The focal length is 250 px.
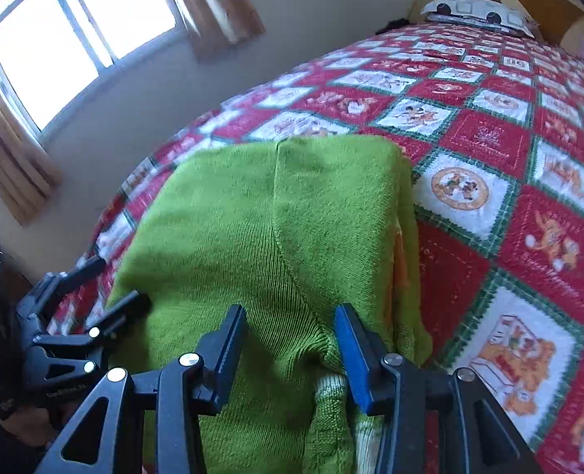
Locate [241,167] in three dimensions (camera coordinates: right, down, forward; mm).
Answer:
(-41, -57, 199)

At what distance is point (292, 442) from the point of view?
82 millimetres

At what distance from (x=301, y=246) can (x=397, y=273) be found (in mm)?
50

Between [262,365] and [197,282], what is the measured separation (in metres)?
0.064

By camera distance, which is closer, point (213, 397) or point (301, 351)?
point (213, 397)

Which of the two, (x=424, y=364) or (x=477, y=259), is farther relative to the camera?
(x=477, y=259)

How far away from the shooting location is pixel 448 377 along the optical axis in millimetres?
65

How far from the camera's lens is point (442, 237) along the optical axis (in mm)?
145

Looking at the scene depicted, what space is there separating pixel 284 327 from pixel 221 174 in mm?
141

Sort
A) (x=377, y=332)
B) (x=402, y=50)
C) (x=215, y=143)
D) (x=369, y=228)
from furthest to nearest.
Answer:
(x=402, y=50) → (x=215, y=143) → (x=369, y=228) → (x=377, y=332)

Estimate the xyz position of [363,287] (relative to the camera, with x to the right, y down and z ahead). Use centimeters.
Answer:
(3.1, 2.2, 10.5)

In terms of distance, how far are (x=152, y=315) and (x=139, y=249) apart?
58mm

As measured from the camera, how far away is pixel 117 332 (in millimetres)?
122

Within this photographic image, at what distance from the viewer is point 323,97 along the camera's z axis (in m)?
0.354

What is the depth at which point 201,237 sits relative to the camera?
6.13 inches

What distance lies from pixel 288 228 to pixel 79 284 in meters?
0.200

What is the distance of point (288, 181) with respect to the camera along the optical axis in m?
0.166

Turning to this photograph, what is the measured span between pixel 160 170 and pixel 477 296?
460mm

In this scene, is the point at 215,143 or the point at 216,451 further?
the point at 215,143

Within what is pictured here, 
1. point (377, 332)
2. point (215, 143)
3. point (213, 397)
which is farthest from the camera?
point (215, 143)

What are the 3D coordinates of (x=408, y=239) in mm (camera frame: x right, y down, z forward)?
(63, 1, 126)

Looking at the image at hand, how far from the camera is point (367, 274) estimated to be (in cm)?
10.6

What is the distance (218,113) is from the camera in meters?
0.492
